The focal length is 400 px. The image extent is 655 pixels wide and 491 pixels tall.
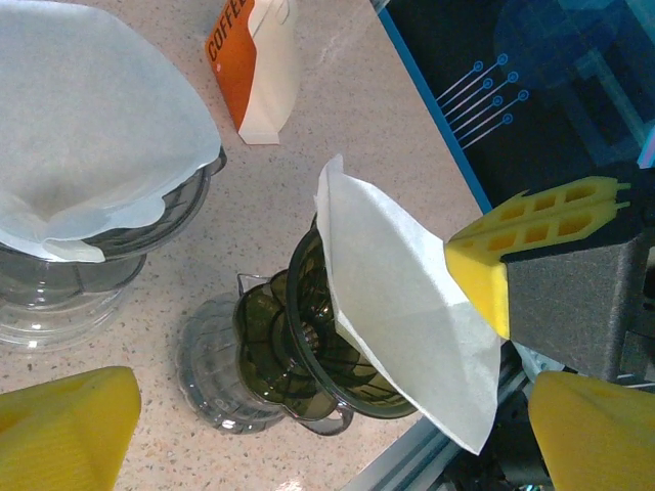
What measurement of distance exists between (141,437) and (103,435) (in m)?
0.226

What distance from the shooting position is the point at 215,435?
0.298 m

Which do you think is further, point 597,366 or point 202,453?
point 202,453

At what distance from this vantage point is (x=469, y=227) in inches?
6.50

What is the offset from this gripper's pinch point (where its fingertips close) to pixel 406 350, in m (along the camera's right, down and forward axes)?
(0.032, 0.010, 0.074)

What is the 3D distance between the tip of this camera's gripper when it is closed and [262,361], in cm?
15.2

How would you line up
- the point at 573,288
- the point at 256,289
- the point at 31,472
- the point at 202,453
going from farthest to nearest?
1. the point at 202,453
2. the point at 256,289
3. the point at 573,288
4. the point at 31,472

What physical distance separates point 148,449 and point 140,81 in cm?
23.6

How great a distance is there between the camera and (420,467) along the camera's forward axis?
400 millimetres

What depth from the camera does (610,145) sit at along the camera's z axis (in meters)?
0.590

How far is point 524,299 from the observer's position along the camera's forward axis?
0.433 ft

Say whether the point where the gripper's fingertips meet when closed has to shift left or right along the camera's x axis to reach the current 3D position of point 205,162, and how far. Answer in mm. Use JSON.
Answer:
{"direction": "left", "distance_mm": 53}

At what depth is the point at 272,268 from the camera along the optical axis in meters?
0.388

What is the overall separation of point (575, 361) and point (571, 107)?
0.622 meters

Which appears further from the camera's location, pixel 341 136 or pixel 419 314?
pixel 341 136

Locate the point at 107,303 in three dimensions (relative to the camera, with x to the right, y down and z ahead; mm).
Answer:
(-161, 43, 291)

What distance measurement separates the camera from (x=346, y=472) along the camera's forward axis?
0.348 m

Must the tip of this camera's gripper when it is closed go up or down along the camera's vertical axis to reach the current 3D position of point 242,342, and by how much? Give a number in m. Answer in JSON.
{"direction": "down", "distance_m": 0.023}

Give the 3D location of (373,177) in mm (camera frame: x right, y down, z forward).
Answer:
(62, -91, 541)

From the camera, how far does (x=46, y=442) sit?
0.214 feet

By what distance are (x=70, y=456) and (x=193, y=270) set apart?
27.7 centimetres

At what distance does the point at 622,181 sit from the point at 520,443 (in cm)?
38.5

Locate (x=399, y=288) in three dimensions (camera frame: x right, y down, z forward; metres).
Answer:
(0.032, 0.019, 0.176)

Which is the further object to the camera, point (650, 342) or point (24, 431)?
point (650, 342)

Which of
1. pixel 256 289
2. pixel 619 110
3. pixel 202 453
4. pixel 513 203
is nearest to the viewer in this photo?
pixel 513 203

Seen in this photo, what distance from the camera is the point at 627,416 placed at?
0.220 feet

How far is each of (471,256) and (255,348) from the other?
0.144m
